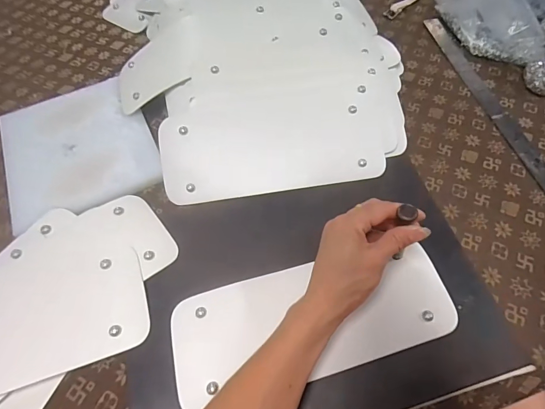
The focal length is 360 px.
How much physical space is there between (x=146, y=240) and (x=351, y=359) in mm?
274

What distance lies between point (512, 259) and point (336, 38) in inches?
15.89

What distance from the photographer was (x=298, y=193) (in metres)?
0.49

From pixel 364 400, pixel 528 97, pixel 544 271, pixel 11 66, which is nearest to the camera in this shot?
pixel 364 400

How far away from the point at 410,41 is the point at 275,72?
28.1cm

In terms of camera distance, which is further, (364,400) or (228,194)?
(228,194)

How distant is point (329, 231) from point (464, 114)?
340 mm

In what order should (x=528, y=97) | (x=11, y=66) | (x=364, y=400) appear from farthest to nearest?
(x=11, y=66)
(x=528, y=97)
(x=364, y=400)

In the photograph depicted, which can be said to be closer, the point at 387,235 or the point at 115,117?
the point at 387,235

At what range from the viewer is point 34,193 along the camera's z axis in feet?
1.66

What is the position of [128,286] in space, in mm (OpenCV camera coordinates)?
(-160, 92, 424)

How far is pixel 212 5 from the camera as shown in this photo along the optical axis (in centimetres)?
61.9

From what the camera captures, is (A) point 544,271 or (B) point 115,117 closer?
(A) point 544,271

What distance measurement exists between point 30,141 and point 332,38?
475 mm

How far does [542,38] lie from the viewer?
0.56 meters

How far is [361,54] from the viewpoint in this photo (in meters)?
0.56

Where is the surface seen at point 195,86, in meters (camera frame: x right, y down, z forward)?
(-0.110, -0.169, 0.532)

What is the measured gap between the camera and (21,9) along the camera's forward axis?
78.1 cm

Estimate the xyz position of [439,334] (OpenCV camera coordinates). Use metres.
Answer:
(0.177, 0.137, 0.373)

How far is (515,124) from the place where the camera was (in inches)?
20.59

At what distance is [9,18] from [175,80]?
0.48 metres

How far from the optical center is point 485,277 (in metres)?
0.41

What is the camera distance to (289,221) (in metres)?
0.48
